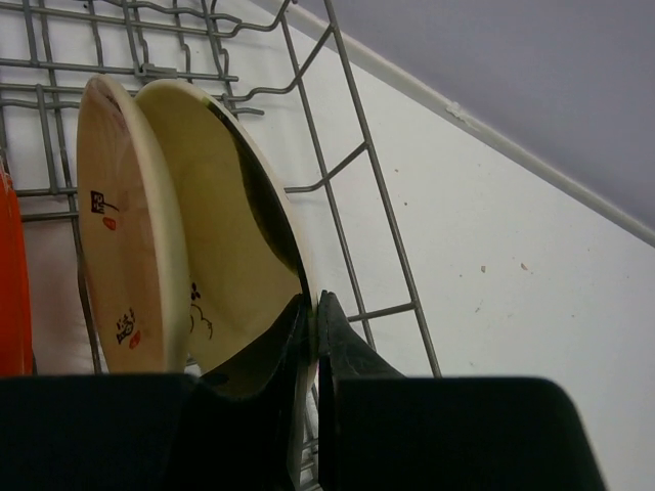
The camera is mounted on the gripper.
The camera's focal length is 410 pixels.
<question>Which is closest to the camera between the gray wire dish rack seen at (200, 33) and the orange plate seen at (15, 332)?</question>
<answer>The orange plate.</answer>
